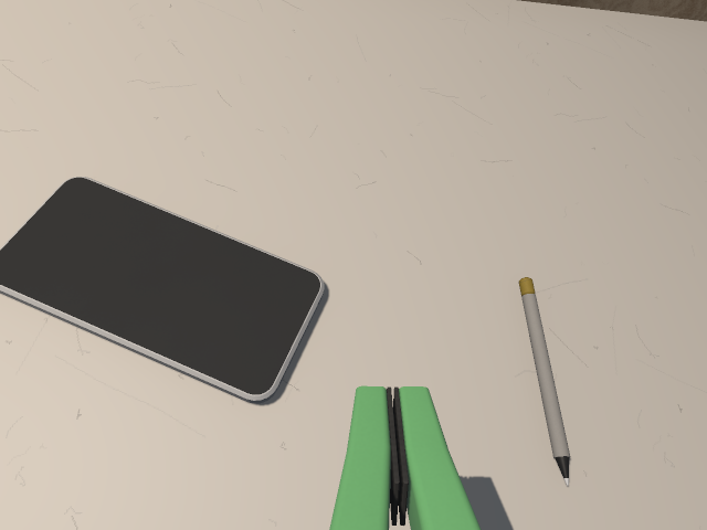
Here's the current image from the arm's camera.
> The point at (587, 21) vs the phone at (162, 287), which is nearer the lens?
the phone at (162, 287)
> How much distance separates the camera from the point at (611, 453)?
~23.3 cm
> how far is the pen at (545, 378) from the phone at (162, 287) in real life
~18.5 cm
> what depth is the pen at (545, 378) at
~24.0 cm
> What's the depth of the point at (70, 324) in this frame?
~22.7 cm
